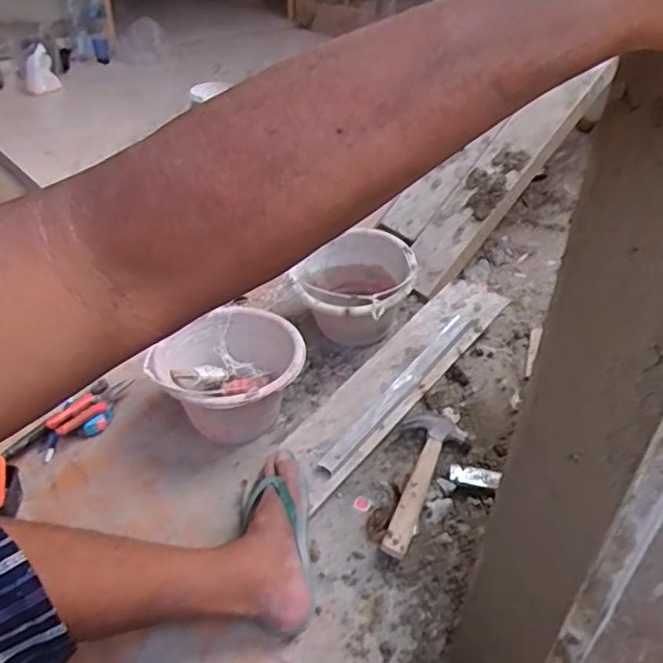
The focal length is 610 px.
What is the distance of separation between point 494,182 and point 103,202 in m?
1.18

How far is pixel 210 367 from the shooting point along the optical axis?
3.662 feet

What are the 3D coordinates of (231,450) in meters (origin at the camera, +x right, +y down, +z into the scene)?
(-0.181, 0.215, 1.097)

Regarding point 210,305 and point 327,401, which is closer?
point 210,305

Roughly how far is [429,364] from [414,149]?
35.34 inches

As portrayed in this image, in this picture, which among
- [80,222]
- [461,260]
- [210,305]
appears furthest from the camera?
[461,260]

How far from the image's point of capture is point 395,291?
3.668 feet

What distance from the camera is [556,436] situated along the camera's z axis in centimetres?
51.7

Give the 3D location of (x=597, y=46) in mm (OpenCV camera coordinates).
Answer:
(104, -112, 237)

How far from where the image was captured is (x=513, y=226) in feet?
5.32

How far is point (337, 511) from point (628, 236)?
0.70 meters

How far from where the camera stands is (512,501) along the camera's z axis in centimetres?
58.8

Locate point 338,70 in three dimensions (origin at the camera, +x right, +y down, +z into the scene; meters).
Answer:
(0.003, -0.108, 0.249)

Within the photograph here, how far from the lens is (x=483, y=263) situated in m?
1.44

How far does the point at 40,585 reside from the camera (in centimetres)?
66.4

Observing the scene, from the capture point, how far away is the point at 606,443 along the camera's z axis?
18.86 inches

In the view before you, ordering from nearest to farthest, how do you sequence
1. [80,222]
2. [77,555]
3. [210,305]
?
[80,222] → [210,305] → [77,555]

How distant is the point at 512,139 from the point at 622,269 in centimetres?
99.7

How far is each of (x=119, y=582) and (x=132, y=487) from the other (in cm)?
31.8

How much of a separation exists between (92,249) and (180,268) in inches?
1.50

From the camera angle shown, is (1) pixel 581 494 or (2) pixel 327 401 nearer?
(1) pixel 581 494

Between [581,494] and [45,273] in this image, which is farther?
[581,494]

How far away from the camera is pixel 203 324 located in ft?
3.75
